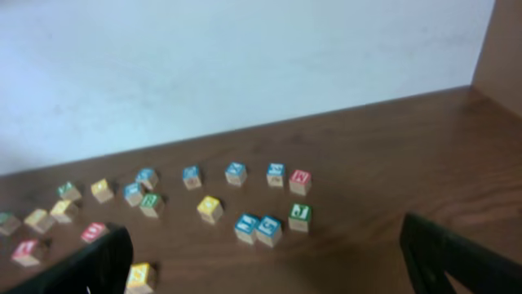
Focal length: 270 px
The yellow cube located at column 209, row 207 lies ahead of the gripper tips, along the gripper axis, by 11.6 inches.
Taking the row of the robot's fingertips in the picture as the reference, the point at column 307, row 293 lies below it.
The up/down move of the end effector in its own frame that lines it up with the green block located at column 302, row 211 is 7.6 inches down.
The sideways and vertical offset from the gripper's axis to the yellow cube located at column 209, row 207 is 3.4 inches left and 8.4 inches down.
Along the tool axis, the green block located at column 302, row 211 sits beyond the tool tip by 10.4 inches.
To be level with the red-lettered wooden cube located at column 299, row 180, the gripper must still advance 12.9 inches.
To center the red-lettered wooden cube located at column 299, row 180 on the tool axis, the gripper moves 2.8 inches right and 7.0 inches down.
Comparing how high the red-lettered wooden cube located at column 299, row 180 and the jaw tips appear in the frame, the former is higher.
